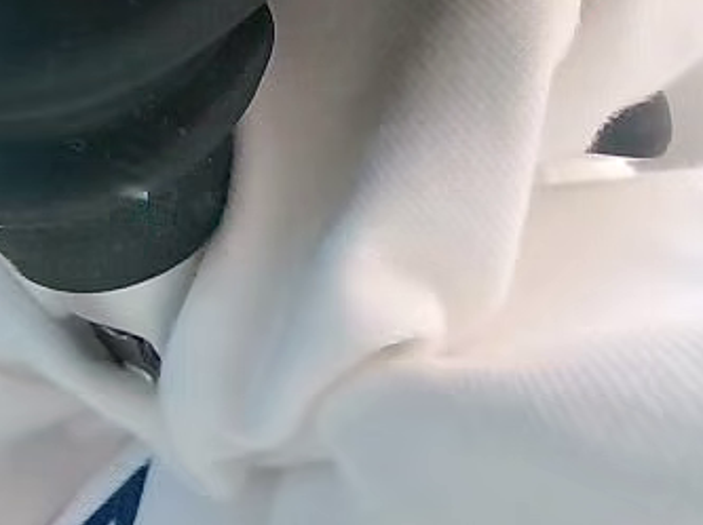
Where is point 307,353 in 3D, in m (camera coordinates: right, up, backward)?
(-0.005, -0.010, -0.074)

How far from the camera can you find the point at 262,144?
0.071m

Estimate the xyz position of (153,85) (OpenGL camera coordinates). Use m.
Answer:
(-0.018, 0.017, -0.062)

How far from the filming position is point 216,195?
0.231 ft

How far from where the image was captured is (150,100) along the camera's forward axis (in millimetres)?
62

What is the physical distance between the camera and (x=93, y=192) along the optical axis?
0.062m

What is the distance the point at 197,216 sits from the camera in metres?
0.069

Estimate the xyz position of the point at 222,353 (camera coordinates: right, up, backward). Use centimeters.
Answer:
(-1.5, -1.0, -7.6)

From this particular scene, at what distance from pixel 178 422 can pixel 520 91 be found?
0.056 meters

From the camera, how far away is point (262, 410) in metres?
0.079

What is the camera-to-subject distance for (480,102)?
0.207 ft

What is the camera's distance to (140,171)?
6.1 cm

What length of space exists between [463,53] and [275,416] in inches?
1.81

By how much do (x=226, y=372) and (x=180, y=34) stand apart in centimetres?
3.8

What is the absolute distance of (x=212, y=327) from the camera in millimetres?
75
